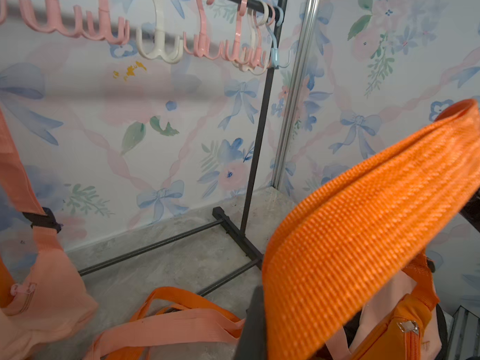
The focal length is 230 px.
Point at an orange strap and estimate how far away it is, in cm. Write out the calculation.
Location: (435, 180)
Opposite edges: (266, 317), (479, 113)
Apparent size = √((479 - 266)² + (317 - 113)²) = 295 px
True size ≈ 9.7 cm
Depth = focal length × true size / apparent size = 230 × 9.7 / 295 = 7.6 cm
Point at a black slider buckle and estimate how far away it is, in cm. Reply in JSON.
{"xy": [46, 221], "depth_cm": 39.2}
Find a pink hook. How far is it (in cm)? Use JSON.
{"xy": [55, 24], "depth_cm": 26.7}
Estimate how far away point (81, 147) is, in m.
0.53
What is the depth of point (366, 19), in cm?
71.1
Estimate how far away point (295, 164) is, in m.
1.01
